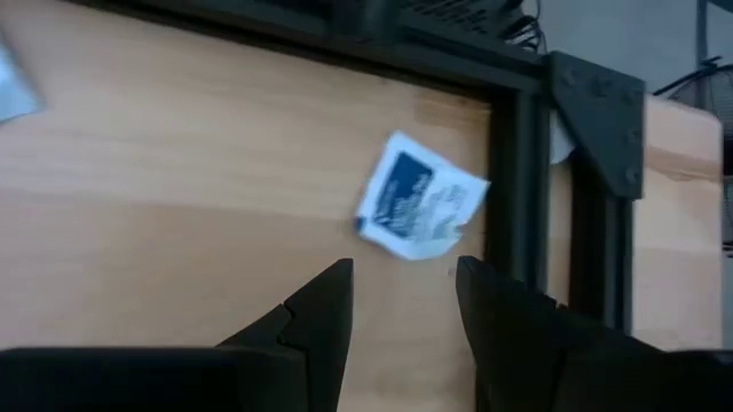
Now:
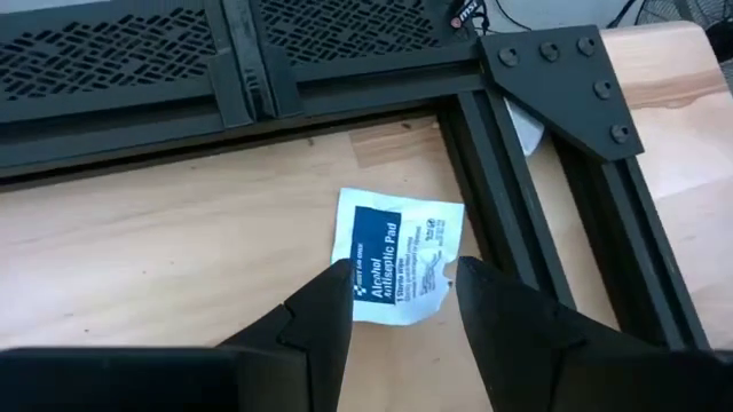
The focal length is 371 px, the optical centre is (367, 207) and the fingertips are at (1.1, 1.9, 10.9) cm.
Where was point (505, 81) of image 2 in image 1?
[560, 96]
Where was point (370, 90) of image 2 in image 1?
[450, 56]
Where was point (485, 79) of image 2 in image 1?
[543, 87]
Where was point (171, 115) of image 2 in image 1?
[287, 5]
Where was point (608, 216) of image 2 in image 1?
[595, 239]
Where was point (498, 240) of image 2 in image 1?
[506, 226]
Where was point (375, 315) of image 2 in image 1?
[389, 242]
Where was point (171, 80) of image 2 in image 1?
out of view
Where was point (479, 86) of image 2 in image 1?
[537, 91]
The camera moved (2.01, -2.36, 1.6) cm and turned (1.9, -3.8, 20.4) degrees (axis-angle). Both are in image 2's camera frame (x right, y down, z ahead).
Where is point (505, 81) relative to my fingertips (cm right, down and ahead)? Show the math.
Match in image 1: (560, 96)
Lens distortion: small
Corrected for the turn = (560, 96) rotated by (-1.9, 3.8, -20.4) degrees = (539, 40)
Shift in y = 40 − 81 = -41 px
Pixels from centre = 40 − 207 = -167 px
Depth = (focal length × move down − pixels from centre × move ahead) / shift = (371 × (-2.36) − (-167) × 1.6) / (-41) = (-875.56 − (-267.2)) / (-41) = -608.36 / (-41) = 14.8 cm
Right of the camera = (x − centre x) × depth / focal length = (505 − 367) × 14.8 / 371 = 5.5 cm
Down from the camera = (y − centre y) × depth / focal length = (81 − 207) × 14.8 / 371 = -5.0 cm
Offset = (right, down, depth) − fingertips = (5.5, -5.0, 14.8) − (1.1, 1.9, 10.9) = (4.4, -6.9, 3.9) cm
If I closed now, would that point be between the fingertips? no
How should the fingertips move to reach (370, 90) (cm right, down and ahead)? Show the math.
Match in image 1: (450, 56)
Lens distortion: small
Corrected for the turn = (450, 56) rotated by (-1.9, 3.8, -20.4) degrees = (418, 45)
Shift in x = 418 − 370 = 48 px
Pixels from centre = 418 − 367 = 51 px
Depth = (focal length × move right − pixels from centre × move ahead) / shift = (371 × 2.01 − 51 × 1.6) / 48 = (745.71 − 81.6) / 48 = 664.11 / 48 = 13.8 cm
Right of the camera = (x − centre x) × depth / focal length = (370 − 367) × 13.8 / 371 = 0.1 cm
Down from the camera = (y − centre y) × depth / focal length = (90 − 207) × 13.8 / 371 = -4.4 cm
Offset = (right, down, depth) − fingertips = (0.1, -4.4, 13.8) − (1.1, 1.9, 10.9) = (-1.0, -6.3, 2.9) cm
If I closed now, would that point be between the fingertips? no
